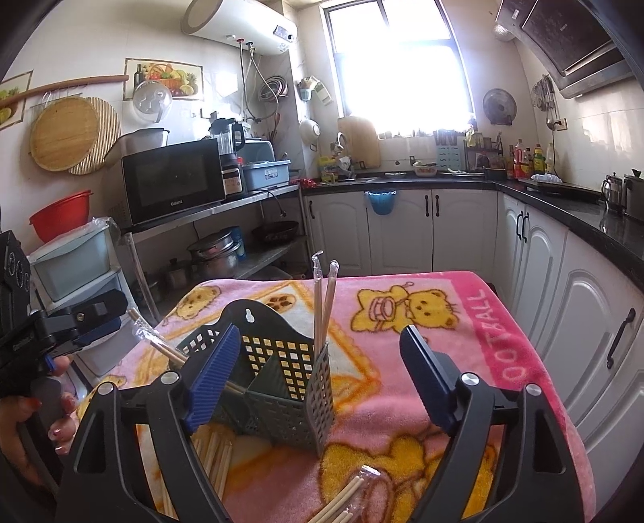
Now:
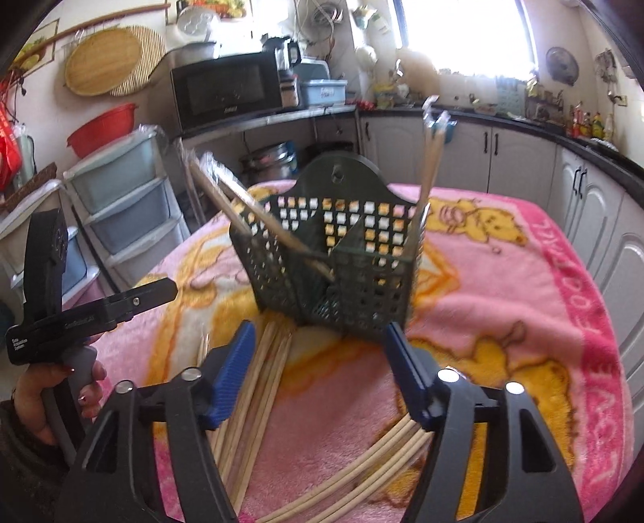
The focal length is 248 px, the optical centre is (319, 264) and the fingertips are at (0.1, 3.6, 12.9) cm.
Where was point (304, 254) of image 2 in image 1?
[226, 390]
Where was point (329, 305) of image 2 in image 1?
[255, 423]
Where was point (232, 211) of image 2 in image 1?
[168, 345]
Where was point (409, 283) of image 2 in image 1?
[311, 412]
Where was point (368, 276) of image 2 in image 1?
[276, 410]
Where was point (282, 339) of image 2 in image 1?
[225, 447]
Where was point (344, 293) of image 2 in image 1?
[262, 418]
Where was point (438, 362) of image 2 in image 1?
[357, 461]
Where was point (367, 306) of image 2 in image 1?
[283, 426]
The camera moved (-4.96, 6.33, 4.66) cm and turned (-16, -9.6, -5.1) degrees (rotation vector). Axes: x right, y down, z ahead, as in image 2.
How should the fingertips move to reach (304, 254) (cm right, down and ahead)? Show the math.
Match in image 1: (226, 390)
Lens distortion: too large to triangulate
Depth ≈ 20.3 cm
Right of the camera = (x - centre x) * depth / focal length = (304 - 319) * 20.3 / 248 = -1.2 cm
Down from the camera = (y - centre y) * depth / focal length = (254 - 264) * 20.3 / 248 = -0.8 cm
From the fingertips = (right, down, depth) - fingertips = (-1.2, -0.8, 20.3) - (0.1, 3.6, 12.9) = (-1.3, -4.4, 7.4) cm
Between the fingers? no
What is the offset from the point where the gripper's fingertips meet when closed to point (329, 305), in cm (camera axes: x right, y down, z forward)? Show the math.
Match in image 1: (255, 423)
Lens distortion: too large to triangulate
Depth ≈ 22.6 cm
Right of the camera = (x - centre x) * depth / focal length = (329 - 319) * 22.6 / 248 = 0.9 cm
Down from the camera = (y - centre y) * depth / focal length = (305 - 264) * 22.6 / 248 = 3.7 cm
From the fingertips = (right, down, depth) - fingertips = (0.9, 3.7, 22.6) - (0.1, 3.6, 12.9) = (0.8, 0.1, 9.7) cm
Between the fingers? no
